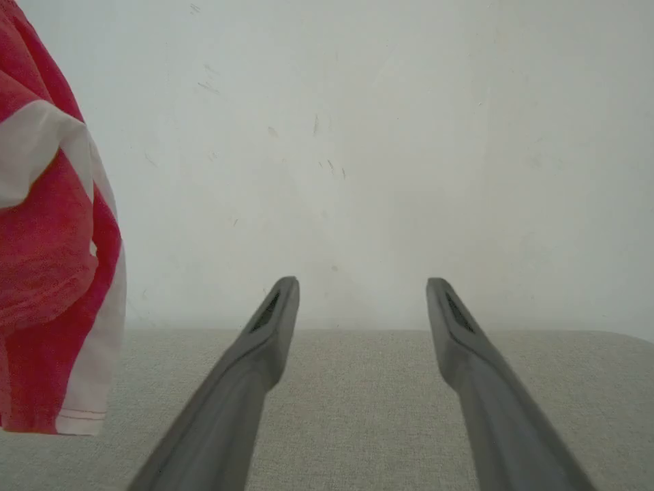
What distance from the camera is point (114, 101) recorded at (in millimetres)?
533

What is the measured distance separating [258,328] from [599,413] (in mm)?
333

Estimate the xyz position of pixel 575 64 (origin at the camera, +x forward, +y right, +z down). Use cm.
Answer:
(39.0, 30.9, -22.8)

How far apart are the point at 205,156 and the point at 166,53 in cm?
14.0

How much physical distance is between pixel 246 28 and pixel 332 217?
26.8cm

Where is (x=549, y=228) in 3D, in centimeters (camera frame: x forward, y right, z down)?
(45.2, 32.4, -2.6)

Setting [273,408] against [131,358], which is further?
[131,358]

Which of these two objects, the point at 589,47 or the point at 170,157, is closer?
the point at 589,47

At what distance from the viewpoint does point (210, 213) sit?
558mm

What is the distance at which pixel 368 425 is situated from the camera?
27.0 centimetres

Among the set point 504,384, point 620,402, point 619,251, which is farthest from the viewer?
point 619,251

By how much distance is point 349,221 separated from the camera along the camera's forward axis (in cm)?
51.3

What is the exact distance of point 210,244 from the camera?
0.577 meters

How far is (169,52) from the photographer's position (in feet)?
1.616

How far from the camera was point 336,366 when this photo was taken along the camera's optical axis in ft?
1.173

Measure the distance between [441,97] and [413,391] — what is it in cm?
36.6

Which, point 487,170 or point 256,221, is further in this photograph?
point 256,221

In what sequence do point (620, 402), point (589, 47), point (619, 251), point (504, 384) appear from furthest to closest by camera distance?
point (619, 251) > point (589, 47) > point (620, 402) > point (504, 384)

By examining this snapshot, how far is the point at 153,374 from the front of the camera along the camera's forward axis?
0.372m

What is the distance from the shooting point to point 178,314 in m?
0.640

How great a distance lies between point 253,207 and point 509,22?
0.423 meters

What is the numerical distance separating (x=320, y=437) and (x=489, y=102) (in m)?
0.437

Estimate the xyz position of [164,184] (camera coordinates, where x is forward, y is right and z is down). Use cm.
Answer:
(55.9, -25.2, -9.4)
